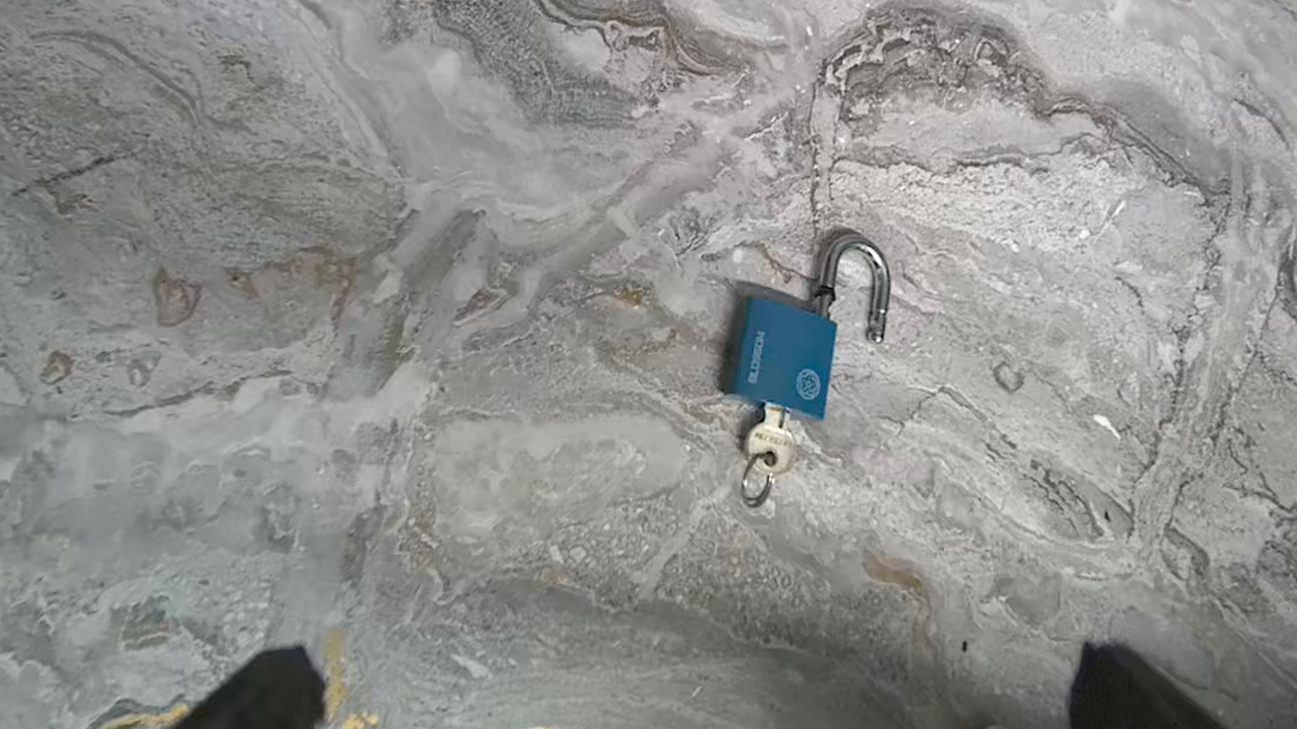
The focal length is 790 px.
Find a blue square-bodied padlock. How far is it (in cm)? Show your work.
Position in the image: (783, 360)
Edges: (774, 404), (797, 306)
Apparent size = sqrt((797 - 774)^2 + (404 - 306)^2) = 101 px
Actual size ≈ 3.4 cm
Depth = focal length * actual size / apparent size = 790 * 3.4 / 101 = 26.6 cm
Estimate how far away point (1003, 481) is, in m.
0.314
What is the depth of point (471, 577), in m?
0.247
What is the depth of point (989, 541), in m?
0.306
